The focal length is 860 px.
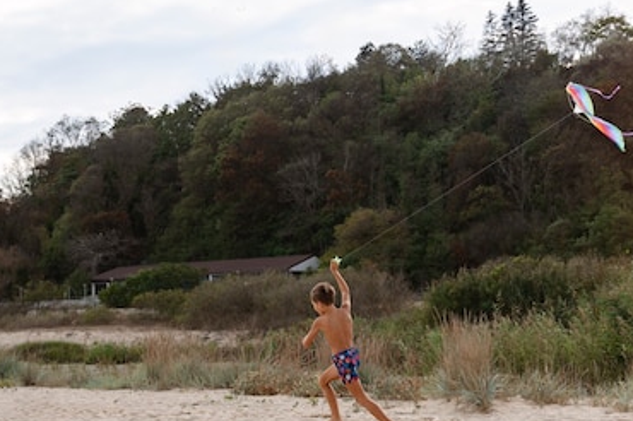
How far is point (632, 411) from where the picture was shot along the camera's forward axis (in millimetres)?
9408

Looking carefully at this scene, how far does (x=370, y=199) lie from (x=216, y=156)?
14.0 metres

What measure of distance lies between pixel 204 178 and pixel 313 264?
15.8 metres

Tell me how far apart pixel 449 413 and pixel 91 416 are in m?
4.58

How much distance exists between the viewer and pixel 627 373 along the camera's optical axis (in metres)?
11.8

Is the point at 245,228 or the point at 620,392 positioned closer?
the point at 620,392

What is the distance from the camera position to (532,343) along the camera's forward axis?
13414 millimetres

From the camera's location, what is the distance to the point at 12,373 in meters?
18.4

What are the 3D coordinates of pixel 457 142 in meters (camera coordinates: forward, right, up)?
(50.62, 8.30, 3.97)

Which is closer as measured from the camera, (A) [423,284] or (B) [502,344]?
(B) [502,344]

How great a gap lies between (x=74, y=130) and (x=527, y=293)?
66.9 metres

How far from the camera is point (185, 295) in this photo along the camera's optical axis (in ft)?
133

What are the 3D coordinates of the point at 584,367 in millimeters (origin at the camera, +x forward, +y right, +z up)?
(12748, 3996, -2337)

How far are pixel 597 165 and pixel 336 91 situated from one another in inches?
950

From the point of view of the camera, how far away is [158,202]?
6829cm

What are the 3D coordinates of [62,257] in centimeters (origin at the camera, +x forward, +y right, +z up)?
(6641, -1946, -362)

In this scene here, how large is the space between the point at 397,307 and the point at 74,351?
10.6m

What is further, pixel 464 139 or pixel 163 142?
pixel 163 142

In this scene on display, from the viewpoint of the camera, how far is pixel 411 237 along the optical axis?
45.8 meters

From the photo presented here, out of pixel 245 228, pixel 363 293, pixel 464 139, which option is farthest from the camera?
pixel 245 228

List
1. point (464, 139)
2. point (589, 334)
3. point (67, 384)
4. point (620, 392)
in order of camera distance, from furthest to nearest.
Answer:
point (464, 139), point (67, 384), point (589, 334), point (620, 392)

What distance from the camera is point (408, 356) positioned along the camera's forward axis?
1489 cm

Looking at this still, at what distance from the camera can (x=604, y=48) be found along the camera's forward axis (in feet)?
156
